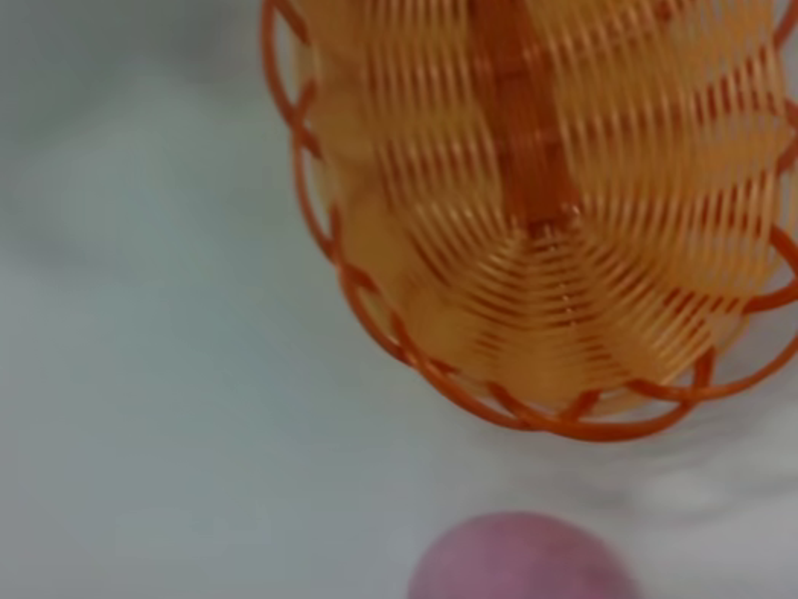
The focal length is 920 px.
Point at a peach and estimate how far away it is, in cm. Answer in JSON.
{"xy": [526, 573], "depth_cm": 20.8}
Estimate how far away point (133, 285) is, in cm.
23.9
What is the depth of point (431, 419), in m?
0.228
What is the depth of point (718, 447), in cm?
22.3
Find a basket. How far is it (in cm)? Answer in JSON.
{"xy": [538, 156], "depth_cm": 23.1}
